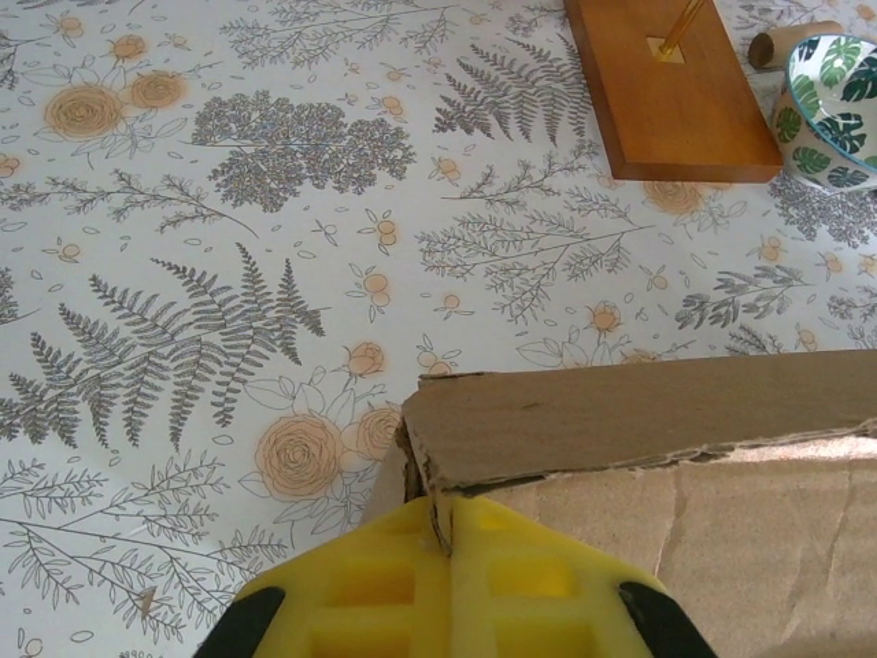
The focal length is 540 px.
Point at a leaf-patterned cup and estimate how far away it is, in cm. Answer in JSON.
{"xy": [833, 96], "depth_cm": 39.0}
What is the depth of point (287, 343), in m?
0.272
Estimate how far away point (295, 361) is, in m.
0.269
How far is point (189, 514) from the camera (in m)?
0.234
